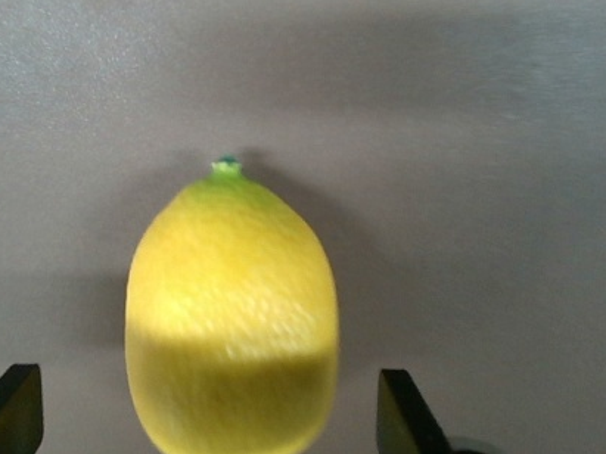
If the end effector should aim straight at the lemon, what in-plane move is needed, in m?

Right by 0.006 meters, then up by 0.023 meters.

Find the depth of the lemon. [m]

0.146 meters.

